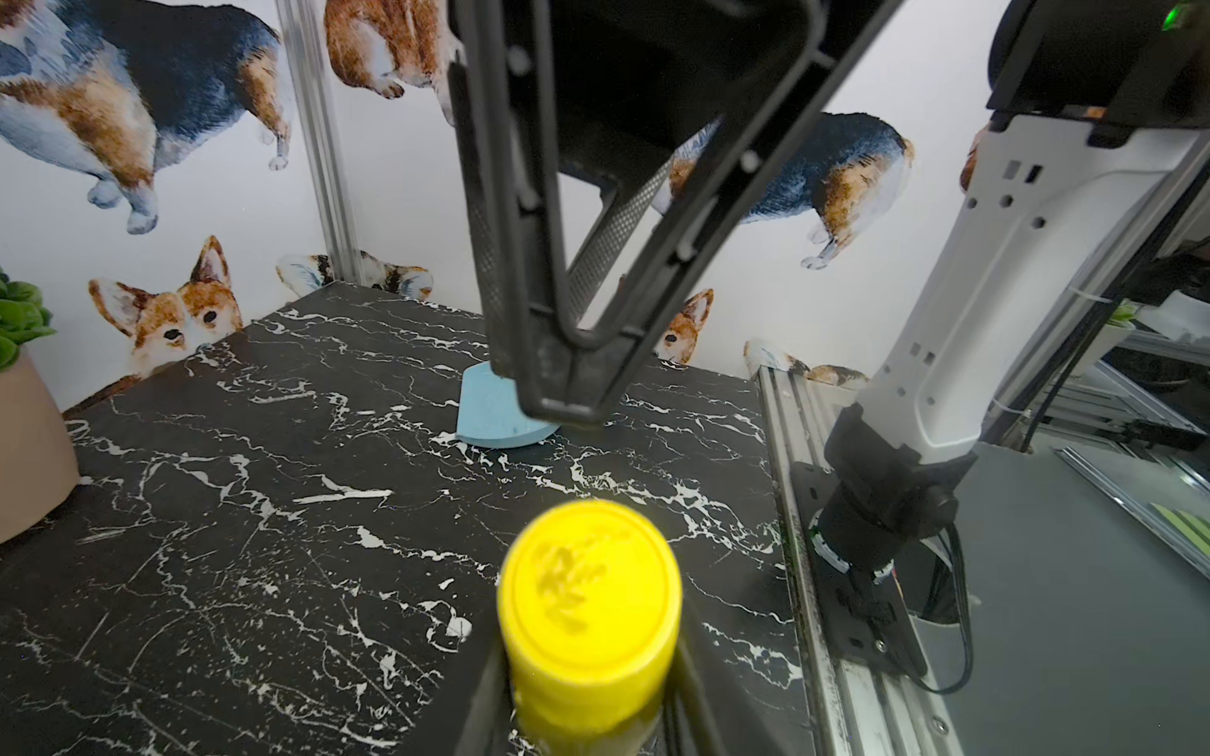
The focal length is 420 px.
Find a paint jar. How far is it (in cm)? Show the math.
Position in the image: (590, 576)
Endpoints: (501, 628), (679, 628)
Size in the image = 679 - 501 = 178 px
Physical size ≈ 2.8 cm
Distance from the camera = focal length * physical size / size in the image = 420 * 2.8 / 178 = 6.6 cm
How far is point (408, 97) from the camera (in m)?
0.581
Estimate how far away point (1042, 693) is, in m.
0.318
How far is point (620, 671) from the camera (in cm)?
6.1
